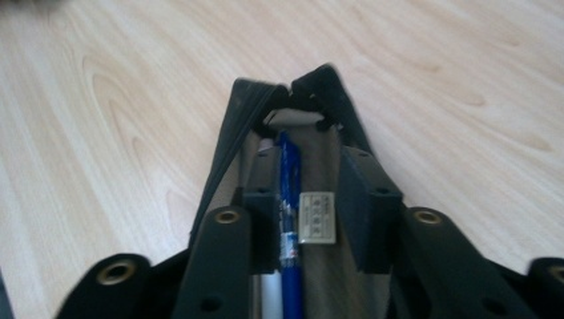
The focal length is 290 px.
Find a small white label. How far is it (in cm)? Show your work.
Pixel: (317, 218)
Opposite edges: (317, 192), (317, 243)
Apparent size = 243 - 192 = 51 px
Real size ≈ 3.5 cm
Distance from the camera = focal length × real size / apparent size = 290 × 3.5 / 51 = 19.9 cm
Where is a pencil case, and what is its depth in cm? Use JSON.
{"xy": [293, 125], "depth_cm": 22.3}
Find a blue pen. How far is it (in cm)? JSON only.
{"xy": [289, 200], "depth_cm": 19.3}
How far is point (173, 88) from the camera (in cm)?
25.2
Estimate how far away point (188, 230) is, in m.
0.20
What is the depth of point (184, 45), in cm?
27.0
